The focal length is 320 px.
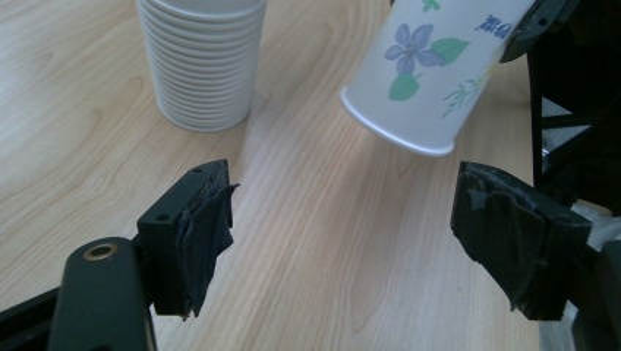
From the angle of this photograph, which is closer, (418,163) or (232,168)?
(232,168)

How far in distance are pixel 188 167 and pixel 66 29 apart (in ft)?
0.538

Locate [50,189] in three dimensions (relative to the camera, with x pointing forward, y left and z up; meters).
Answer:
(0.190, 0.157, -0.008)

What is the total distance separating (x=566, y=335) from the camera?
22.5cm

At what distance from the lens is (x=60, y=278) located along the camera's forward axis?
16.8 cm

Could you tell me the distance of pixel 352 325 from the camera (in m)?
0.194

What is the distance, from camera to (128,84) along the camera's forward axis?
9.60 inches

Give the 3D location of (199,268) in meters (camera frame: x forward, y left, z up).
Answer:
(0.081, 0.028, -0.024)

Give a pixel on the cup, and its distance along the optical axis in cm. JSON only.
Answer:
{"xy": [431, 66], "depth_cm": 13.9}

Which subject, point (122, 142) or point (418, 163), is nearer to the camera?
point (122, 142)

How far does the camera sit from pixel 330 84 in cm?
30.1

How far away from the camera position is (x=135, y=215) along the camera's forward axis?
0.639ft

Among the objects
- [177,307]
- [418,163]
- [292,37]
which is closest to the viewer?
[177,307]

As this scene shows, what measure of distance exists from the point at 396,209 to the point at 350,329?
96 millimetres

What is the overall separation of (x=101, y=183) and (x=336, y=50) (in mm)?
246

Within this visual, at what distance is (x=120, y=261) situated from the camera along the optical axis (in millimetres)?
65

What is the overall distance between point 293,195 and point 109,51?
19.1cm

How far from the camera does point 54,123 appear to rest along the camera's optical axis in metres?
0.212
